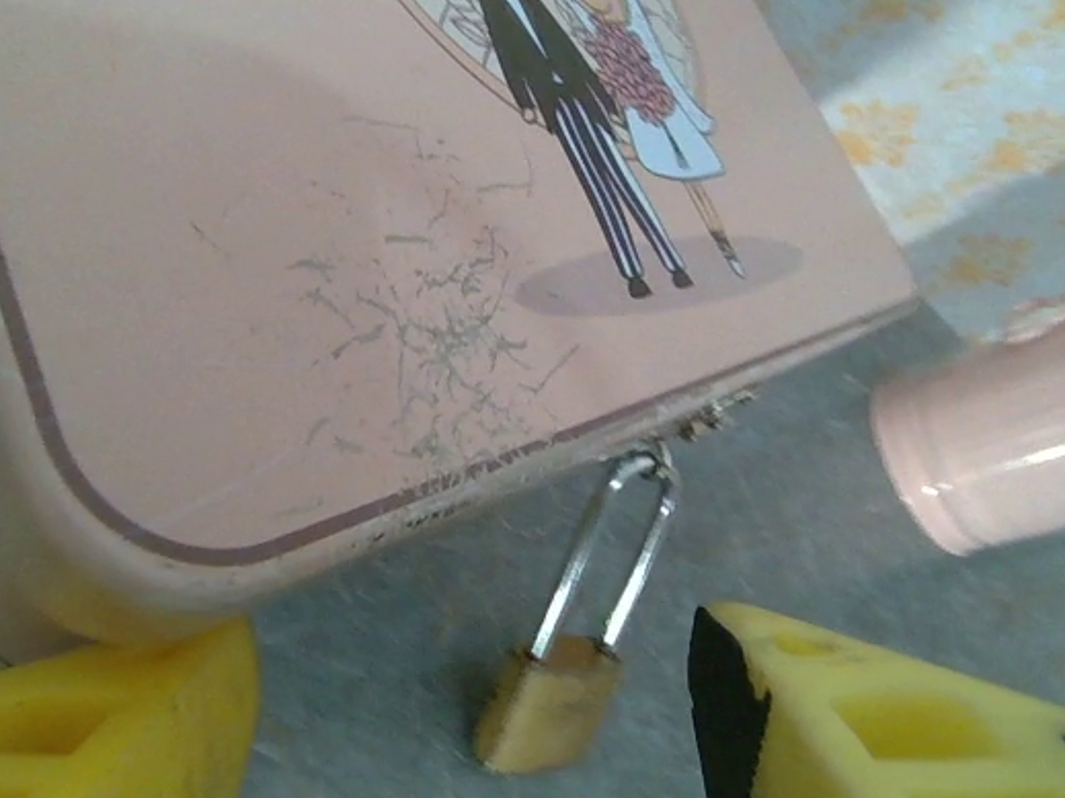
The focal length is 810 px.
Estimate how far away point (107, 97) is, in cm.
7.7
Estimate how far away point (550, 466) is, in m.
0.098
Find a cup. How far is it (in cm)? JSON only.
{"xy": [1000, 442], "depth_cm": 35.0}
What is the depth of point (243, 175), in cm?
8.4
